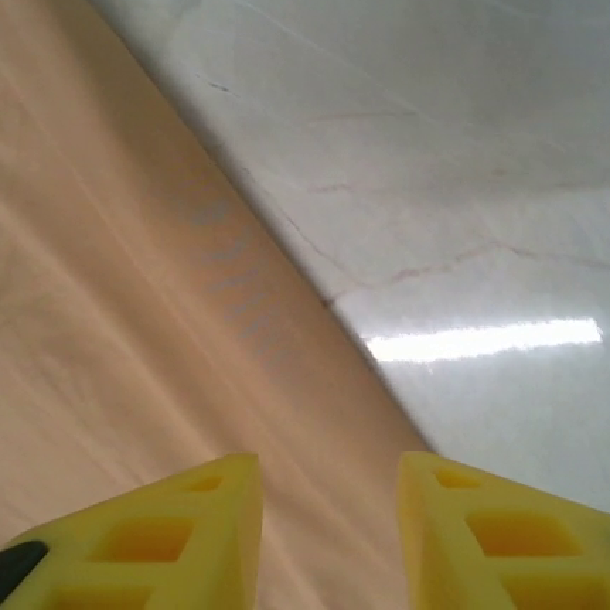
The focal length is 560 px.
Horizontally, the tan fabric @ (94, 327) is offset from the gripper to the left.
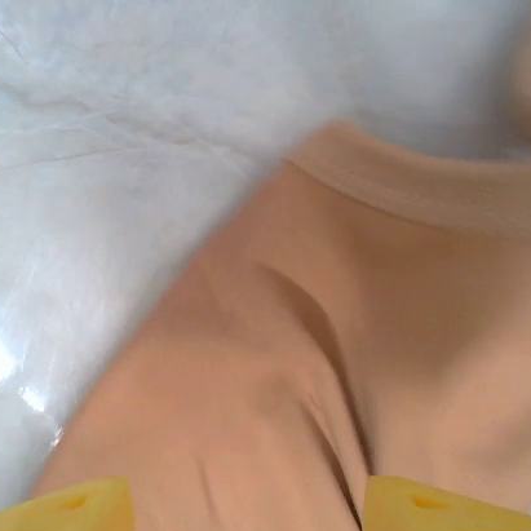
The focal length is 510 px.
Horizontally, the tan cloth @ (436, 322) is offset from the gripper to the right.
